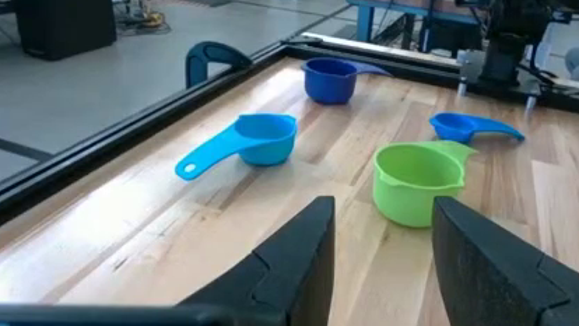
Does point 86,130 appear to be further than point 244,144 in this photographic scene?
Yes

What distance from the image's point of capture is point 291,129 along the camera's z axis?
0.49m

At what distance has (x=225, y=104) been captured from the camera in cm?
60.8

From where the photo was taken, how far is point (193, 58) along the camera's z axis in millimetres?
697

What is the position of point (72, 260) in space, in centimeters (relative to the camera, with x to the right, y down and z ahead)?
(-15.3, 6.9, 34.8)

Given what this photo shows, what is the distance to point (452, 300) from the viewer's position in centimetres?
8.9

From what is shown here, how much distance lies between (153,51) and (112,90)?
2.837ft

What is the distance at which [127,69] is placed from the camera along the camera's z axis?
3323 mm

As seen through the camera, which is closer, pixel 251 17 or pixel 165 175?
pixel 165 175

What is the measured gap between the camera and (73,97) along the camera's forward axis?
284.6cm

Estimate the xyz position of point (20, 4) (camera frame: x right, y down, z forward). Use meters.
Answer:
(-1.831, -1.091, 3.289)

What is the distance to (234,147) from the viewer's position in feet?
1.44

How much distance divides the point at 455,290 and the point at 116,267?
0.993 ft

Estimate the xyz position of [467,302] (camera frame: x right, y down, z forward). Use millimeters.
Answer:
(33, 26, 81)

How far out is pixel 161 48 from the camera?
3.81 m

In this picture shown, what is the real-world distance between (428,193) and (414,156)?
0.235ft

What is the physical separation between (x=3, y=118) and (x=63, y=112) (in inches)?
10.77

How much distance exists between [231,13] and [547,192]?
496.5cm

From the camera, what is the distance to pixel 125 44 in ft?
12.53

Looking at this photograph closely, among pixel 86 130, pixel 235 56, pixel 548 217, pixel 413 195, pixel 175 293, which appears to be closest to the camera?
pixel 175 293

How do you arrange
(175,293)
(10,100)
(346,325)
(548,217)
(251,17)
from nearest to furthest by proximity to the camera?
(346,325) < (175,293) < (548,217) < (10,100) < (251,17)

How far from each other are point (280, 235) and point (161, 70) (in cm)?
344.1

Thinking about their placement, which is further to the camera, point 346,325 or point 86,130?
point 86,130
